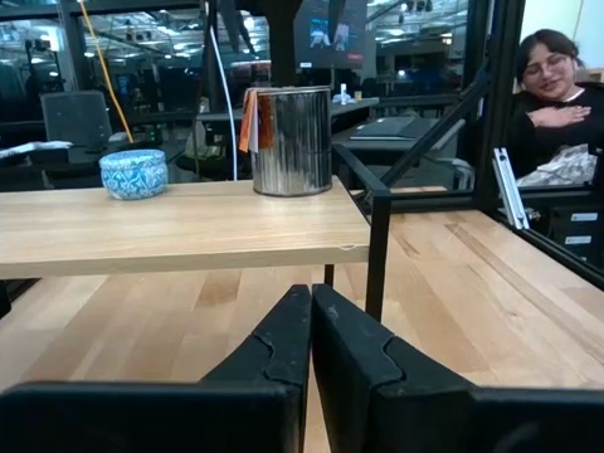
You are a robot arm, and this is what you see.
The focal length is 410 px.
Q: distance between point (395, 311) and point (116, 244) (cm)? Return JSON.
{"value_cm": 30.6}
Which object, point (181, 89) or point (116, 244), has more distance to the camera? Return JSON.
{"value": "point (181, 89)"}
Could you estimate how far point (395, 311) is from the camera (cm)? Return JSON.
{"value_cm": 45.5}
Which is nearest the camera out of point (98, 203) and point (67, 62)? Return JSON.
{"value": "point (98, 203)"}
Tell me how far into the scene point (585, 213) sits, measured from the camera. Use cm. Return JSON.
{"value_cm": 79.8}
Find the depth of point (568, 288). Use cm. Return JSON.
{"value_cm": 49.7}
need distance point (98, 203) to point (181, 89)
Use cm. Return JSON.
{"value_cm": 303.9}
